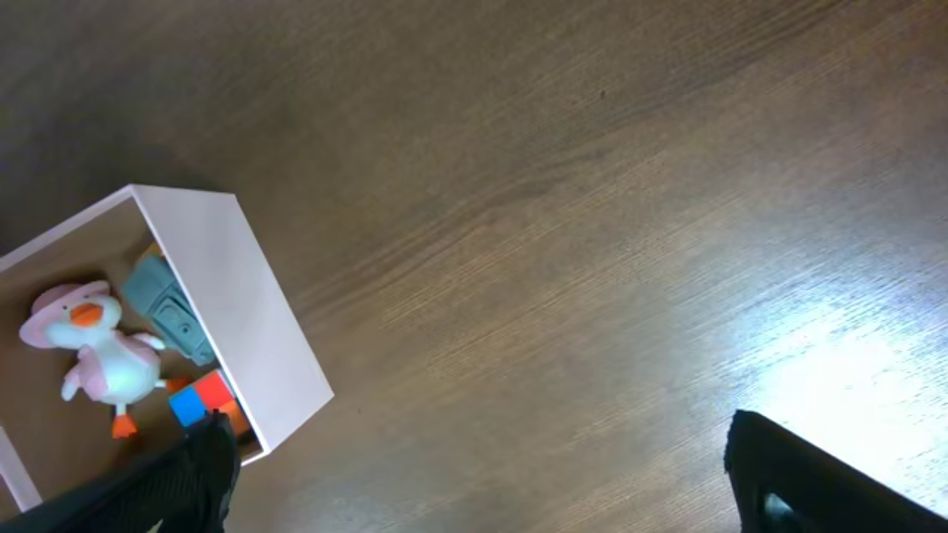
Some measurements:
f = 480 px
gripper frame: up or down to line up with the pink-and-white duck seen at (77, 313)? Down.
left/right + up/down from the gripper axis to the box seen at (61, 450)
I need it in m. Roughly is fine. Left 0.31 metres and down 0.21 metres.
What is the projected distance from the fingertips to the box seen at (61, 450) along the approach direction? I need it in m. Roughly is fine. 0.19 metres.
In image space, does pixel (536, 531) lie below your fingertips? Yes.
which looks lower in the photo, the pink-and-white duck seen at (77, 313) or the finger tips The finger tips.
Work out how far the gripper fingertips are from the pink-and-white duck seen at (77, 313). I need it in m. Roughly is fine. 0.40 metres.
